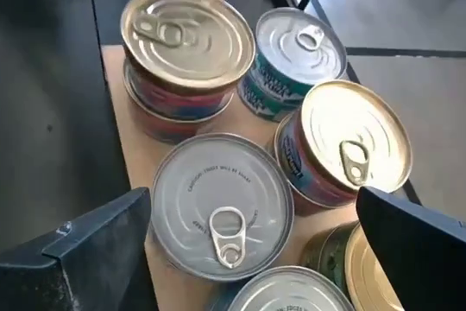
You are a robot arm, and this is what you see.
Q: Starting from the middle of the photo, should the arm slide right or left to avoid the gold lid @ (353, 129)?
A: left
Q: To set a sponge in the same half of the image as the gold lid, should the robot put it in the right or left half?
A: right
